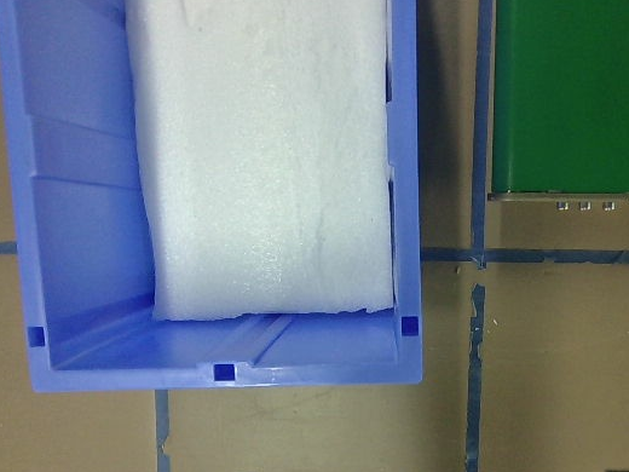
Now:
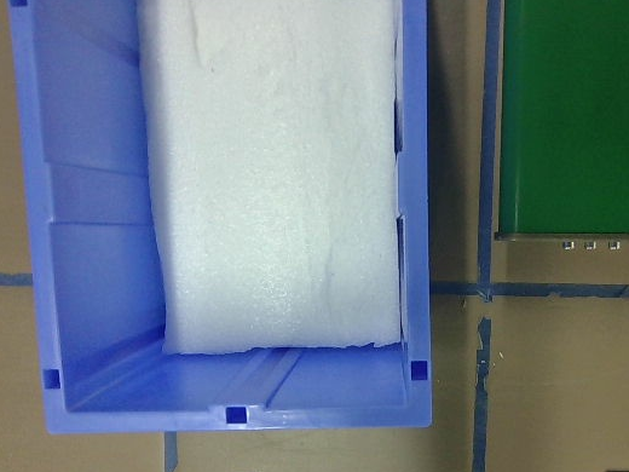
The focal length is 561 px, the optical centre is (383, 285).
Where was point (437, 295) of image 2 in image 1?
[429, 262]
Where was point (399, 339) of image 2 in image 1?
[392, 304]
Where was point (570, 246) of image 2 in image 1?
[564, 207]
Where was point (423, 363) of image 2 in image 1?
[414, 319]
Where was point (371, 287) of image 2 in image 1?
[363, 251]
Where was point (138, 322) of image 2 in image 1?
[126, 286]
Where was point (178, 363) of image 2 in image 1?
[168, 329]
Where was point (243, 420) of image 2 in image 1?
[231, 377]
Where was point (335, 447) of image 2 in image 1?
[328, 415]
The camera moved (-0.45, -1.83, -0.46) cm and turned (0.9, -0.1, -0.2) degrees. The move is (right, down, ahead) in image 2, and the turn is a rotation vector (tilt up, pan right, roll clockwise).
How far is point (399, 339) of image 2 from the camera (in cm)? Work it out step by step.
Match in image 1: (392, 304)
Lens distortion: small
With the camera's turn undone = (392, 304) rotated by (-0.9, 0.1, 0.2) degrees = (393, 313)
Disparity in y = 313 - 339 = -26 px
Pixels from centre = 313 - 285 = 28 px
Depth = (focal length * move down - pixels from centre * move ahead) / disparity = (561 * (-1.83) - 28 * (-0.46)) / (-26) = (-1026.63 - (-12.88)) / (-26) = -1013.75 / (-26) = 39.0 cm
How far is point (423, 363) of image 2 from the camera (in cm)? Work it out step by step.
Match in image 1: (414, 319)
Lens distortion: small
With the camera's turn undone = (414, 319) rotated by (-0.9, 0.1, 0.2) degrees = (415, 328)
Disparity in y = 328 - 363 = -35 px
Pixels from centre = 328 - 285 = 43 px
Depth = (focal length * move down - pixels from centre * move ahead) / disparity = (561 * (-1.83) - 43 * (-0.46)) / (-35) = (-1026.63 - (-19.78)) / (-35) = -1006.85 / (-35) = 28.8 cm
